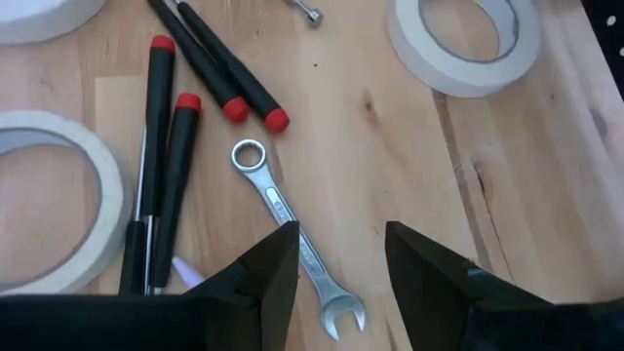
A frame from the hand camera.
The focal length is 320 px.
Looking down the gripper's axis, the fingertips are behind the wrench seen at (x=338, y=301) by five centimetres.
